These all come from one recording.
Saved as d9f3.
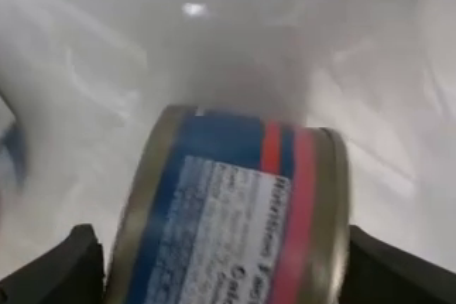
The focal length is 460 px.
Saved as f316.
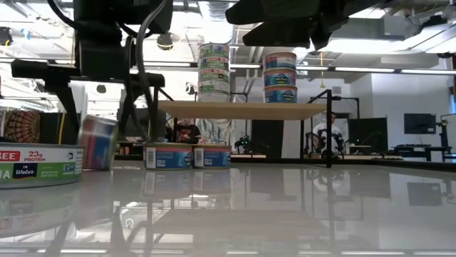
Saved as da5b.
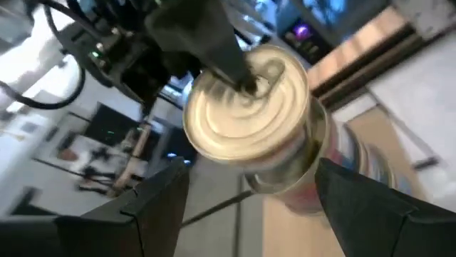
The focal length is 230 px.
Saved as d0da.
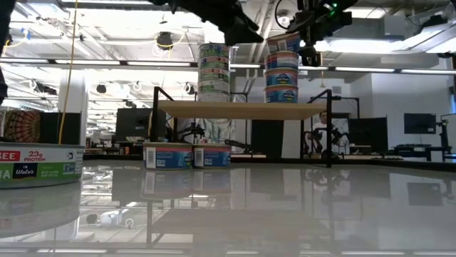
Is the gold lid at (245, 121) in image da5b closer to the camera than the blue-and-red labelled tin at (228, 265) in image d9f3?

No

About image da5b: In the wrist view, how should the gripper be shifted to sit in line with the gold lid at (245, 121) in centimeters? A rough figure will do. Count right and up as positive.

0, 1

